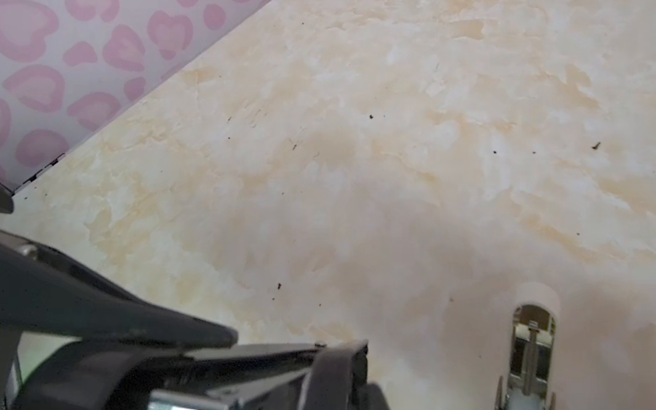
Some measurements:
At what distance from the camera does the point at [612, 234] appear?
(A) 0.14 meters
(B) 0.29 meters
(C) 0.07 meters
(B) 0.29 meters
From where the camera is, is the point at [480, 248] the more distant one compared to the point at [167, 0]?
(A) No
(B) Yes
(A) No
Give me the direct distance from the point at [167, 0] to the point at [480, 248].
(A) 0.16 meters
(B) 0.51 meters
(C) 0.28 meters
(B) 0.51 meters
